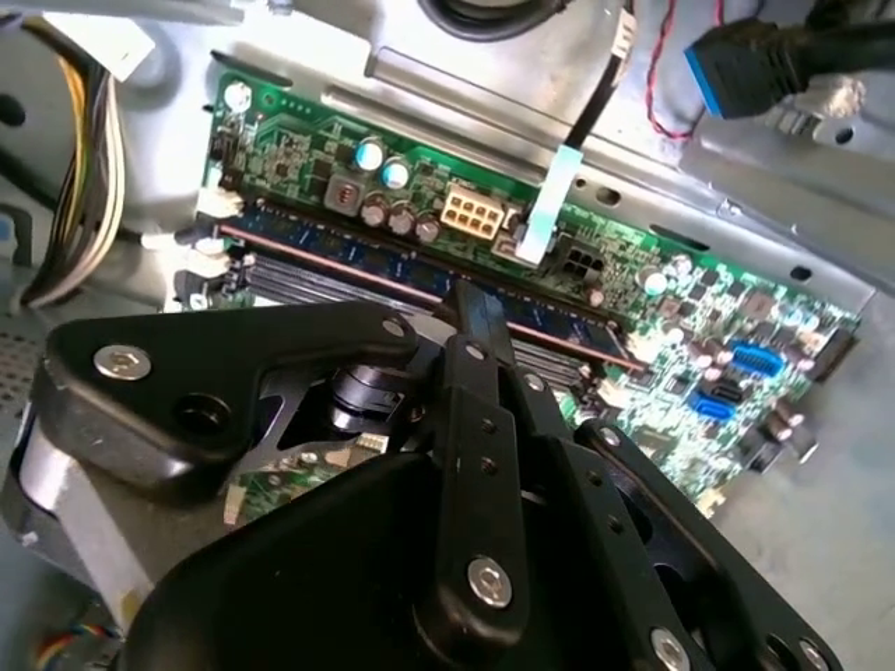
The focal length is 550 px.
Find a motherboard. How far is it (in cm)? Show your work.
Location: (663, 341)
Edges: (209, 157), (803, 415)
Apparent size = √((803 - 209)² + (415 - 157)²) = 648 px
Actual size ≈ 24.3 cm
Distance = focal length · actual size / apparent size = 550 · 24.3 / 648 = 20.6 cm
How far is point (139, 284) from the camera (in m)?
0.207
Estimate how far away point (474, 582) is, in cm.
6.1
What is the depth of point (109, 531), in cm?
6.1
